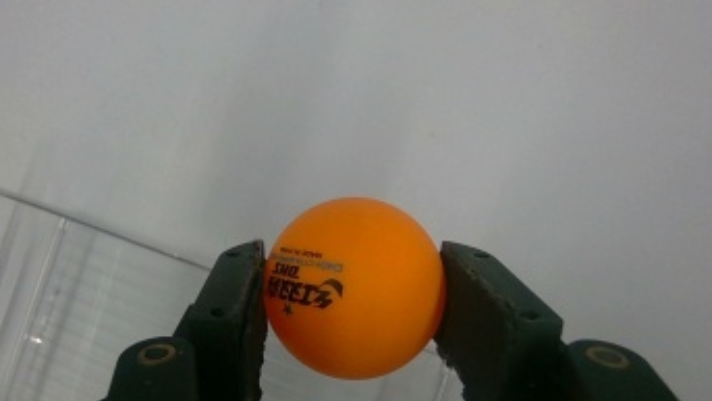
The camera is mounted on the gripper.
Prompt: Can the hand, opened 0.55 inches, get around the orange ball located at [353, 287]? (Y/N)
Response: N

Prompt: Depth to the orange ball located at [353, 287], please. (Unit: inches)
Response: Somewhere near 2.9 inches.

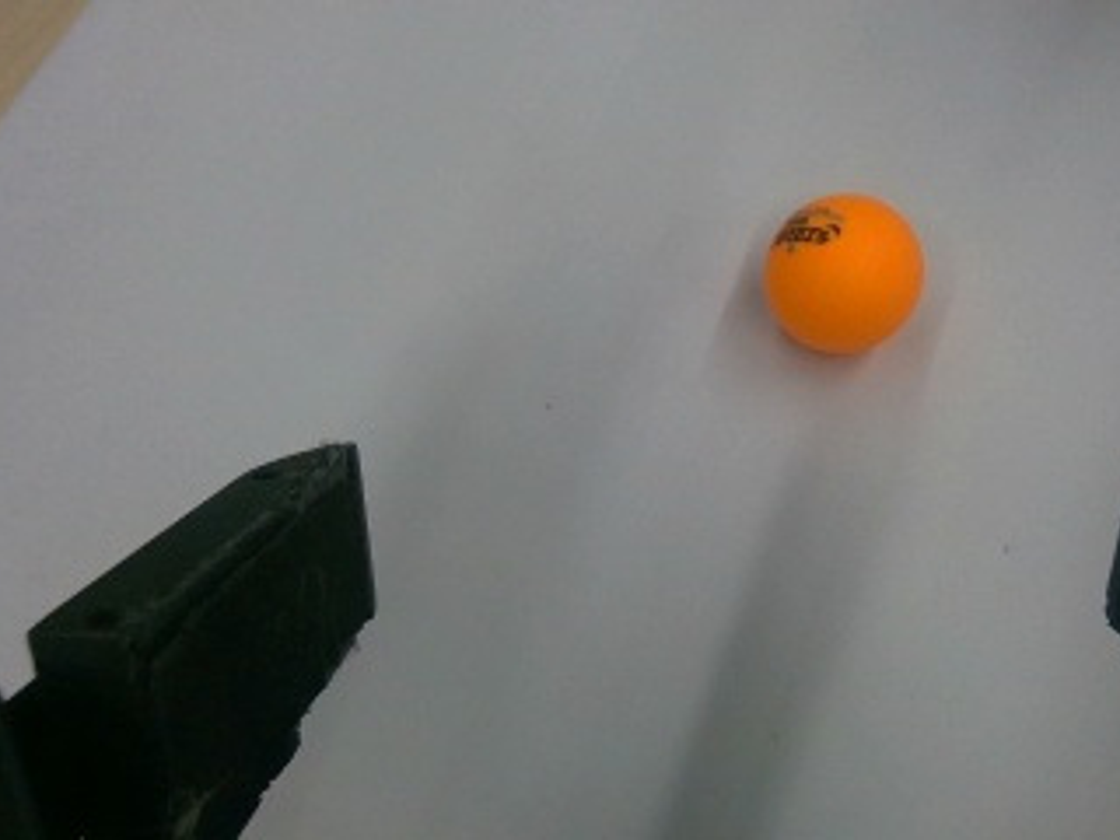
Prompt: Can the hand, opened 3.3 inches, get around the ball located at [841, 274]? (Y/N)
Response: Y

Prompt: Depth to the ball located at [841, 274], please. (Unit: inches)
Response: Somewhere near 7.1 inches.

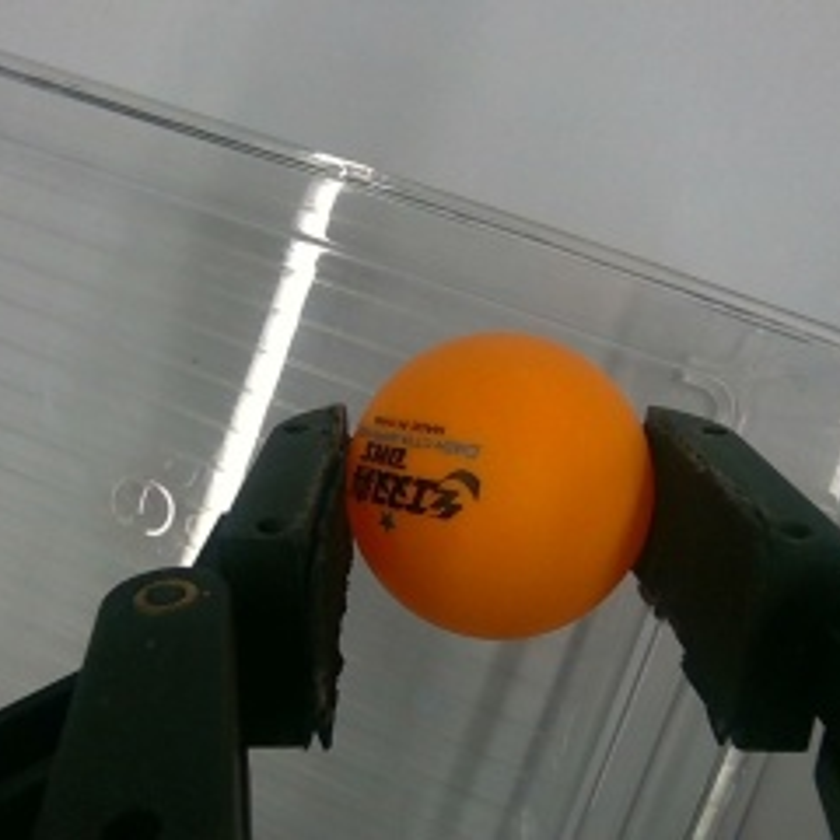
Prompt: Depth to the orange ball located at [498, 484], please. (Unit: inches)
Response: Somewhere near 2.9 inches.

